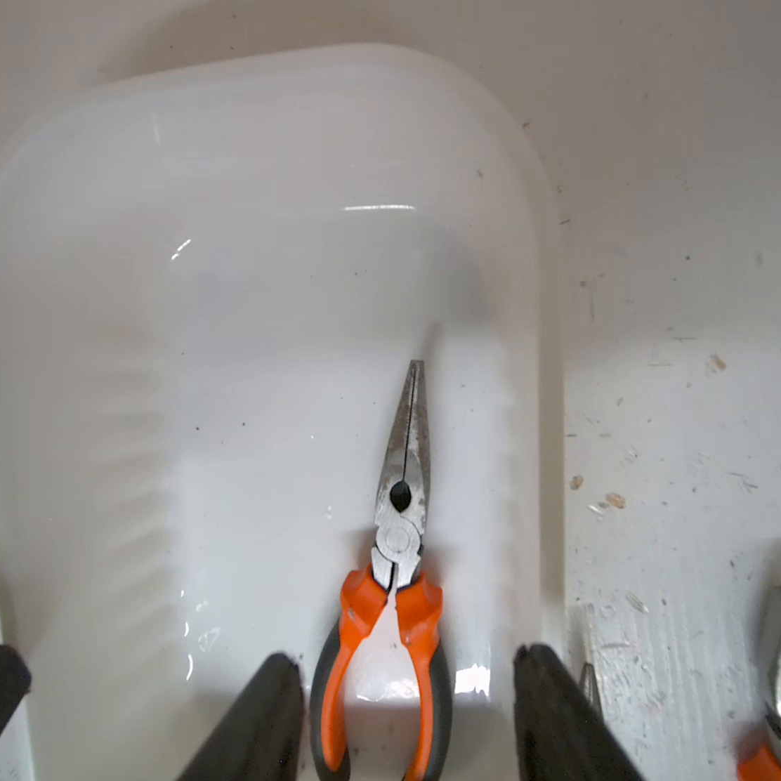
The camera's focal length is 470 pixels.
Guess how far the pliers at column 405, row 475 is from the lens. Tell me briefly.
17.7 centimeters, roughly.
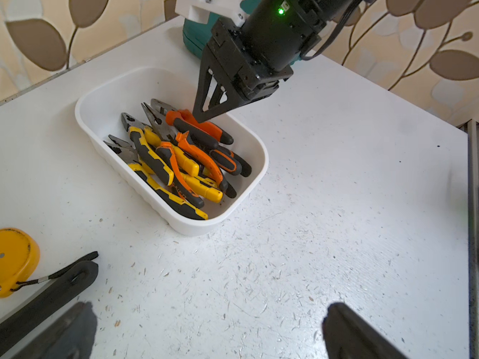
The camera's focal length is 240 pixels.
Guess how far the white storage box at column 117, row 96 is from the lens. Tell me briefly.
36.6 centimeters, roughly.
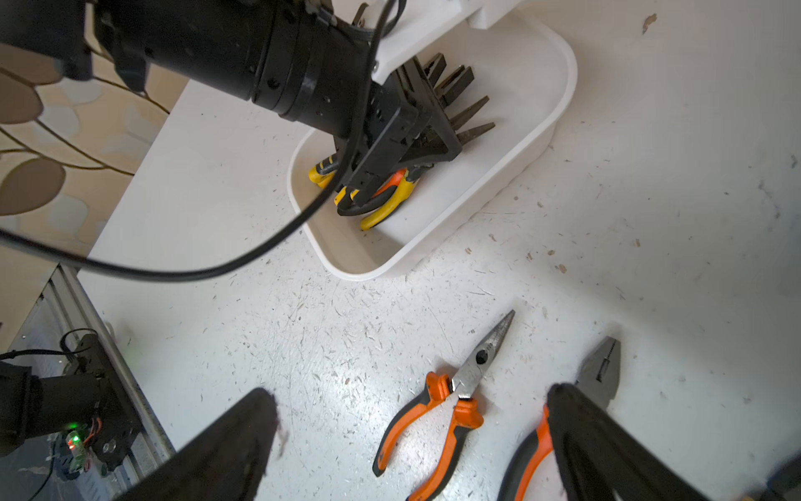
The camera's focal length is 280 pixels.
Guess how far the orange greener pliers at column 440, row 385 is from the lens. Tell me briefly.
22.1 centimeters, roughly.
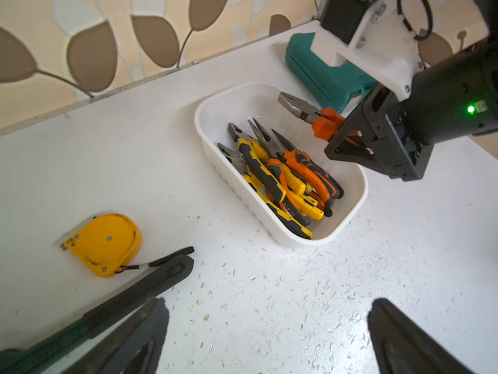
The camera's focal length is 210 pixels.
Guess how far the dark tool handle at column 174, row 270 is from the lens. Tell me briefly.
24.5 centimeters, roughly.
